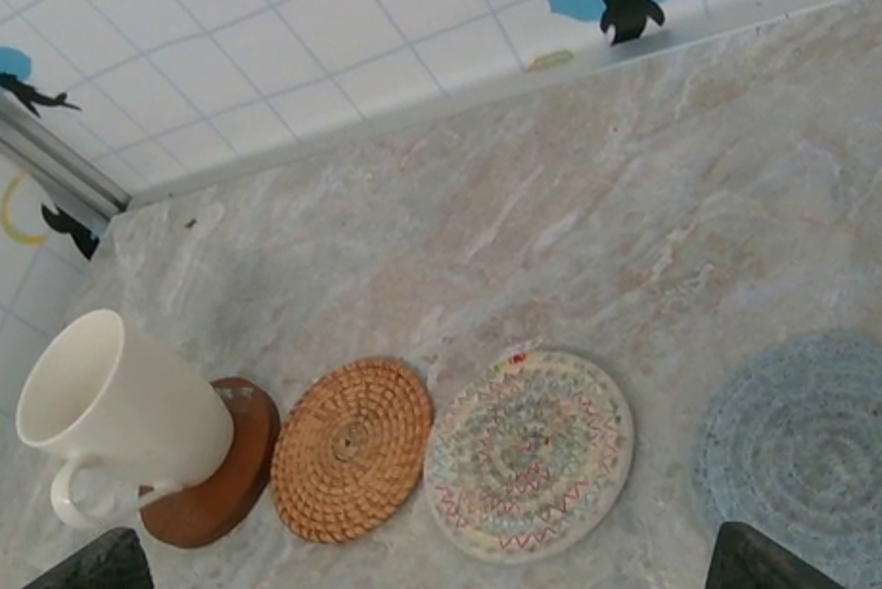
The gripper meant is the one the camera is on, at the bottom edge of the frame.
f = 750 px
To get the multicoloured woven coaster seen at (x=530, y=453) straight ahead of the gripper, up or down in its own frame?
Go down.
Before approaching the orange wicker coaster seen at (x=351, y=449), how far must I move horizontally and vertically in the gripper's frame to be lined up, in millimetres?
Move the gripper 39 mm left and 187 mm down.
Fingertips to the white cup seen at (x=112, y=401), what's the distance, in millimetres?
Around 326 mm, I'd say.
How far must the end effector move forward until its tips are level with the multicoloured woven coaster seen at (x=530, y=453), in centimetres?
Estimated 21.4 cm.
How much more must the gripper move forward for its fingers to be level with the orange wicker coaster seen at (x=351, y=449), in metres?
That'd be 0.265 m.
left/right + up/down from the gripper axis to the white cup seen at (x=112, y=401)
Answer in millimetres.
In the gripper's own frame, pointing the fingers straight at the white cup seen at (x=112, y=401) calls for a shift of 158 mm left and 144 mm down.
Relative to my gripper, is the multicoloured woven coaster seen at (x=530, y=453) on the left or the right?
right
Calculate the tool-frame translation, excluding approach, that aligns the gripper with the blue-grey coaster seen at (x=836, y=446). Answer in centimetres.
The alignment correction needed for the blue-grey coaster seen at (x=836, y=446) in the gripper's own frame is 15.7 cm right and 10.3 cm down.
